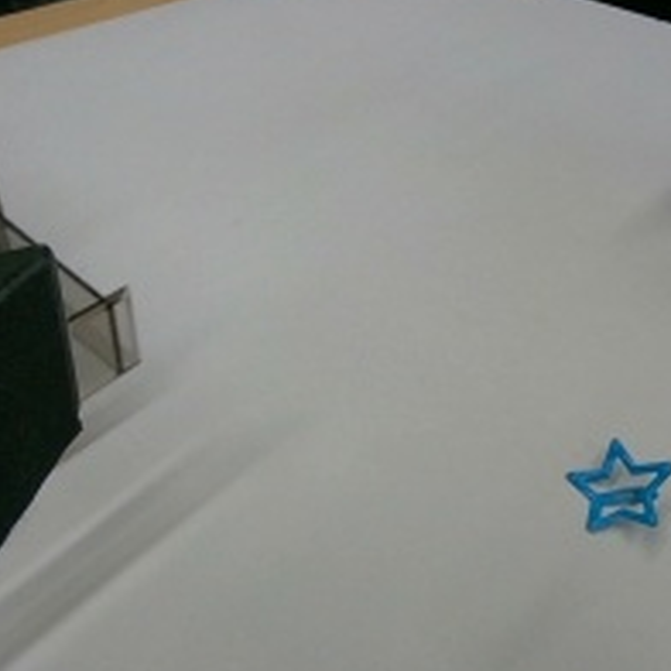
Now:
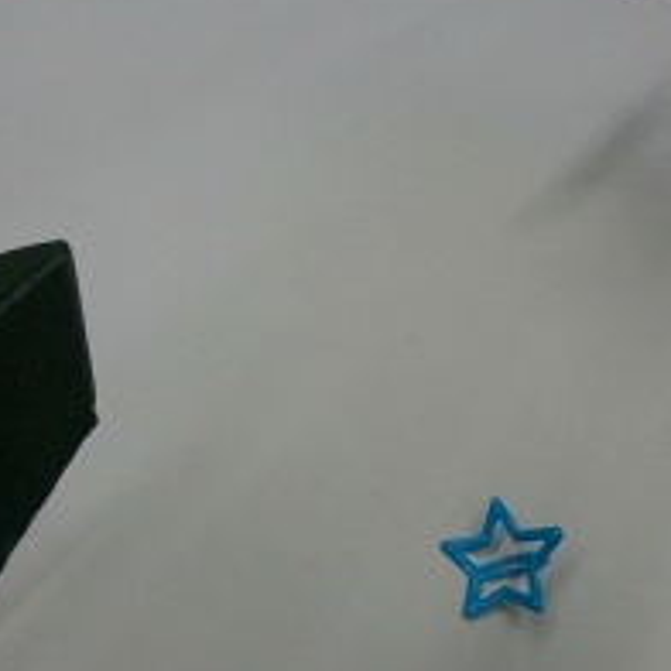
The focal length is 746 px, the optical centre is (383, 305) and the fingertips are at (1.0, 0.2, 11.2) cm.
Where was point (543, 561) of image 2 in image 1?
[655, 491]
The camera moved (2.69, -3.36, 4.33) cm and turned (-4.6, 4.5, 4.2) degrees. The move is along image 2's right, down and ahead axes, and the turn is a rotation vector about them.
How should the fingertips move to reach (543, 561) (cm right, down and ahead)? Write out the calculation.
Same point in image 1: (655, 491)
Lens distortion: small
With the camera's turn undone = (655, 491) rotated by (4.6, -4.5, -4.2) degrees = (597, 407)
Parallax in y = 407 − 561 = -154 px
Pixels from centre = 407 − 305 = 102 px
Depth = (focal length × move down − pixels from centre × move ahead) ÷ parallax = (746 × (-3.36) − 102 × 4.33) ÷ (-154) = (-2506.56 − 441.66) ÷ (-154) = -2948.22 ÷ (-154) = 19.1 cm
Right of the camera = (x − centre x) × depth ÷ focal length = (543 − 383) × 19.1 ÷ 746 = 4.1 cm
Down from the camera = (y − centre y) × depth ÷ focal length = (561 − 305) × 19.1 ÷ 746 = 6.6 cm
From the fingertips = (right, down, depth) − fingertips = (4.1, 6.6, 19.1) − (1.0, 0.2, 11.2) = (3.1, 6.4, 7.9) cm
Between the fingers? no
